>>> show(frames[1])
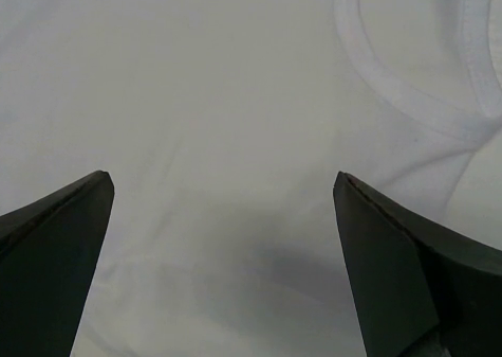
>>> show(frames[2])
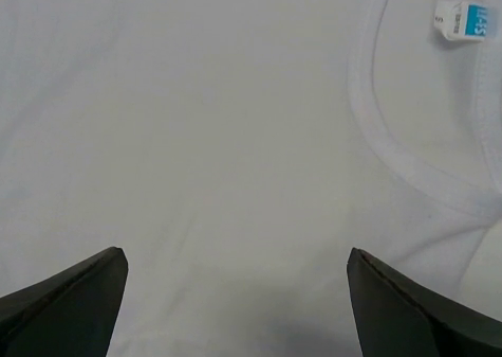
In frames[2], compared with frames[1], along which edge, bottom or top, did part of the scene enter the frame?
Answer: Top
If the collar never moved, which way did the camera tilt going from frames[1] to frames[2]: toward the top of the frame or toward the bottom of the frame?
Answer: Toward the top of the frame
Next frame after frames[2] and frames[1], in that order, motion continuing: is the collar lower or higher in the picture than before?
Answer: Higher
